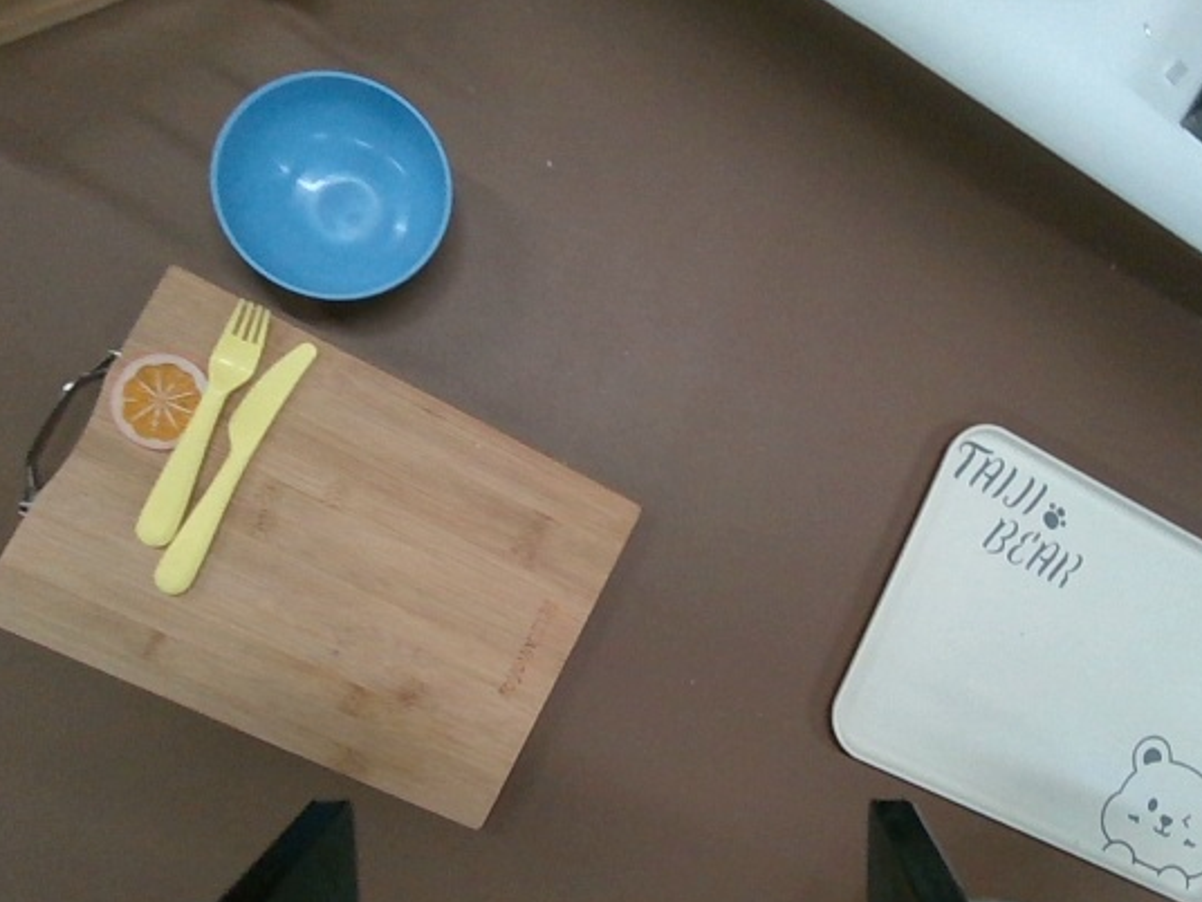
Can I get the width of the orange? Approx. 4.9 cm.
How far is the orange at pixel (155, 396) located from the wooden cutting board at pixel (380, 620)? Approx. 19.0 cm.
